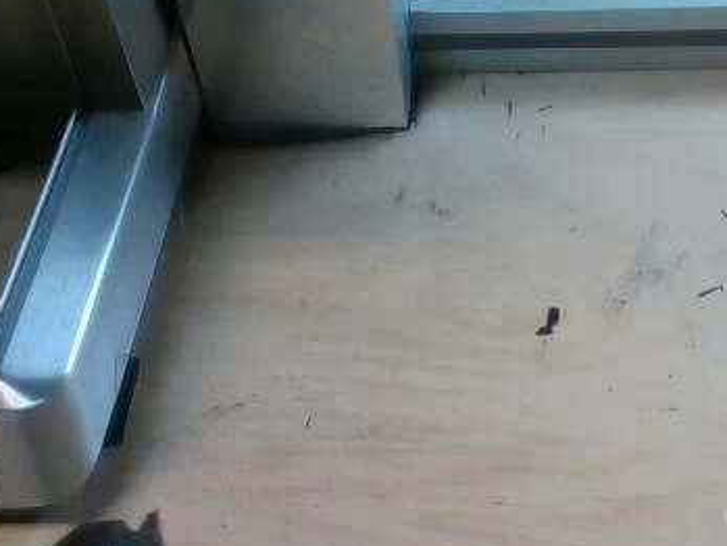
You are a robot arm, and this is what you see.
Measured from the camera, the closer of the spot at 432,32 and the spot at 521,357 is the spot at 521,357.
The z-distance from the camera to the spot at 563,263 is 44.3 centimeters.
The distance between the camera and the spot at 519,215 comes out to 46.1 centimeters.
